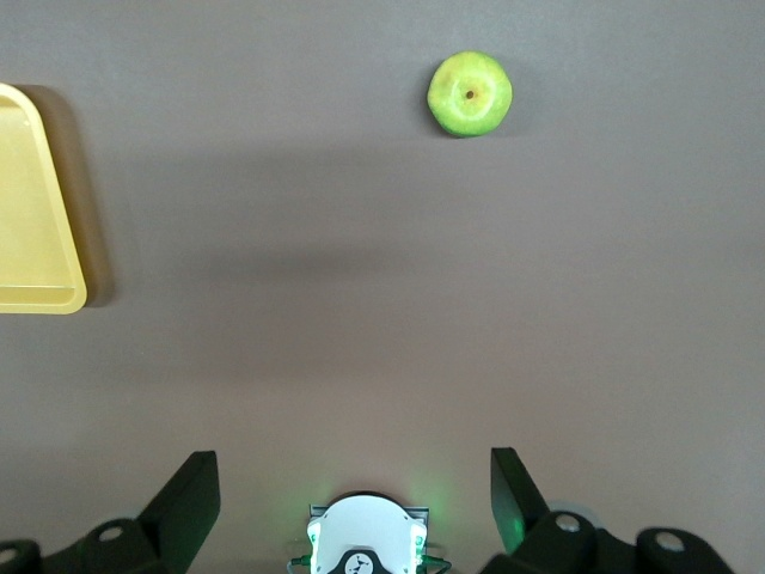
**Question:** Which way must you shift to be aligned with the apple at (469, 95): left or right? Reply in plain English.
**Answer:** Right for the apple at (469, 95).

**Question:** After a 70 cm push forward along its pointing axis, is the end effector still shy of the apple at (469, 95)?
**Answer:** no

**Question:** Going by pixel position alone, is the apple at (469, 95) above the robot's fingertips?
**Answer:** Yes.

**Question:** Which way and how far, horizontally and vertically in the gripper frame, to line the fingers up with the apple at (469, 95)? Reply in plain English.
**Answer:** Shift 9.3 cm right and 21.0 cm up.

